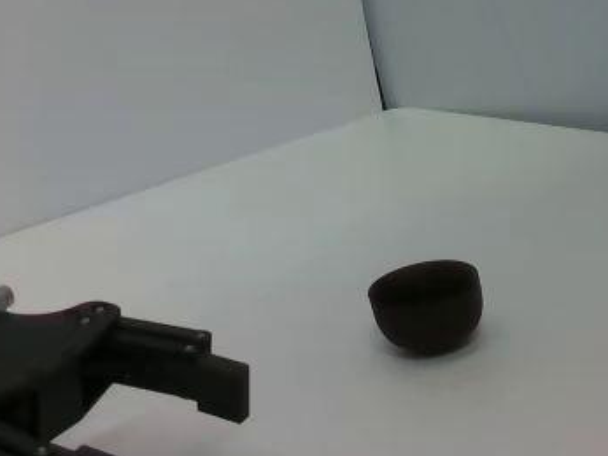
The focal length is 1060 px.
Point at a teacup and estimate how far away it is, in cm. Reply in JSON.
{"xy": [428, 304], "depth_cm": 46.0}
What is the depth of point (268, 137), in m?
0.94
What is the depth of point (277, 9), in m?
0.94
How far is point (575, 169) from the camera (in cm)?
70.8
